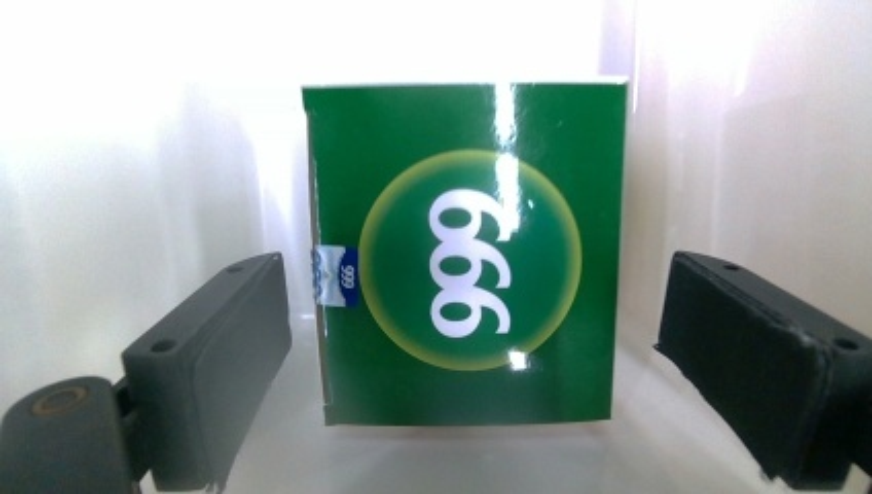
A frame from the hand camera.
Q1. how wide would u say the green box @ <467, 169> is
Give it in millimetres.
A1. 72 mm

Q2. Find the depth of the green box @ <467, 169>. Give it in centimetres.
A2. 10.3 cm

